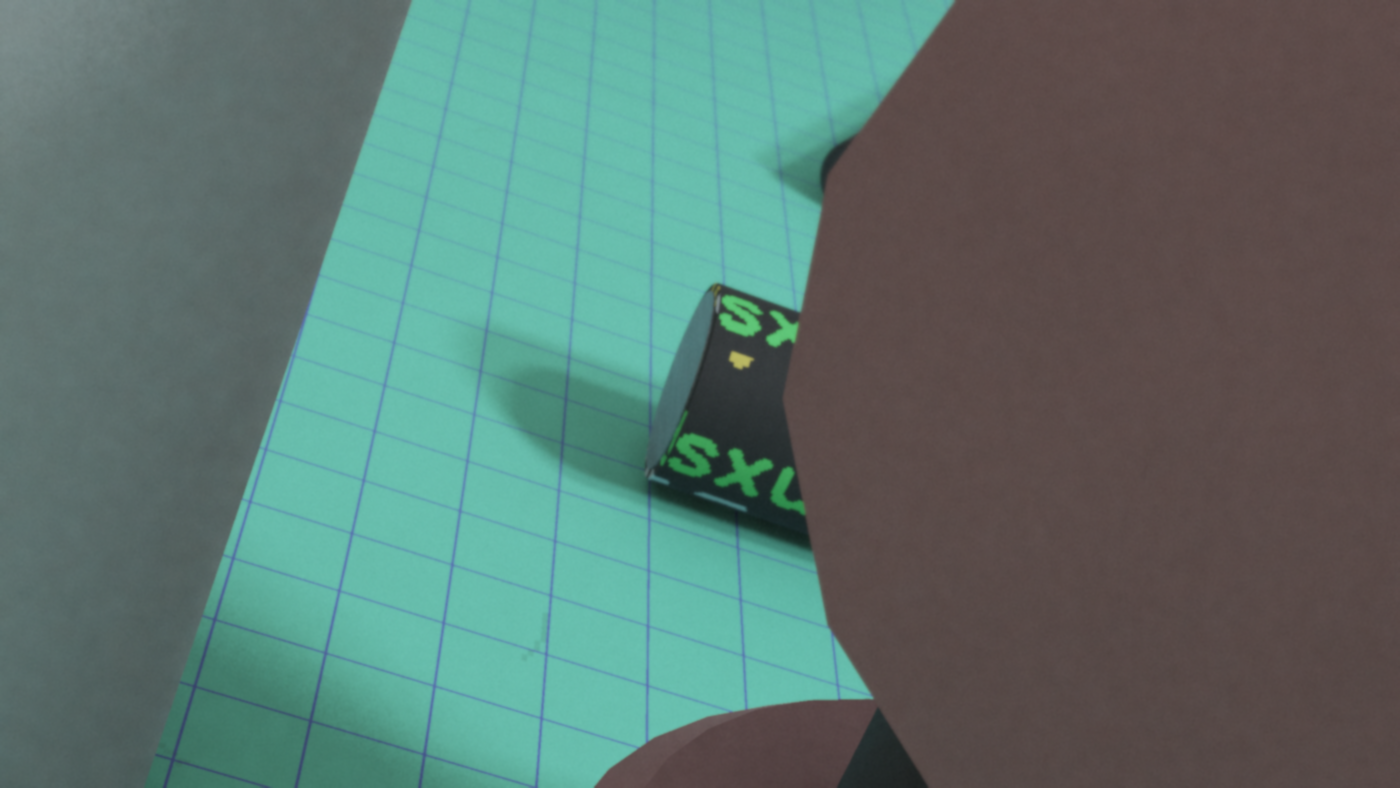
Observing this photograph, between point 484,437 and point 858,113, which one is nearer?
point 484,437

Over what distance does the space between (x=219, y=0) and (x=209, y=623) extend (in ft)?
0.33

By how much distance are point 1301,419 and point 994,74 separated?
0.03 metres

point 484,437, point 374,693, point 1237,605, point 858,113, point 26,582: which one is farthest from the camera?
point 858,113

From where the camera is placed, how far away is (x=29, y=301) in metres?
0.16

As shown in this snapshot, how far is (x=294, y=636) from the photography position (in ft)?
0.80

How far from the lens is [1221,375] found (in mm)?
125

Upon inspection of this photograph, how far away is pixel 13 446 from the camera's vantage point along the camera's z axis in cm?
16.5

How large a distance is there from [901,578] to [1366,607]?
0.091 ft

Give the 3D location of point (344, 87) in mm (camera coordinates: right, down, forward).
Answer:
(-25, -22, 170)

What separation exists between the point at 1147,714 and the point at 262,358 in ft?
0.26

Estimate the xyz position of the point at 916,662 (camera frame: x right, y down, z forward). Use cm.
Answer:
(1.3, 1.6, 14.0)

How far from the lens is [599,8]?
44.4 centimetres

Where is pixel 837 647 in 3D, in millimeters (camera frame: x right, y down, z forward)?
(16, 30, 280)

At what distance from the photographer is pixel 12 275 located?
0.16 meters

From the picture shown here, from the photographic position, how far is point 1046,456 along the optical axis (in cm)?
13.2

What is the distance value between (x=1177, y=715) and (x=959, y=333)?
2.4 centimetres

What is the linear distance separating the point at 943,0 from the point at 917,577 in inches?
16.25

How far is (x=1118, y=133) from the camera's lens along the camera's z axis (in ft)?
0.41

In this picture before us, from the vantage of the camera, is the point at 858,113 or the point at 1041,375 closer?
the point at 1041,375

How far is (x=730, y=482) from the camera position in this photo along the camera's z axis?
0.29 metres

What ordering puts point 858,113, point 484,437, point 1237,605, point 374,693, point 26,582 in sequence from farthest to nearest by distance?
point 858,113 → point 484,437 → point 374,693 → point 26,582 → point 1237,605

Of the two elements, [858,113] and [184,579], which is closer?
[184,579]
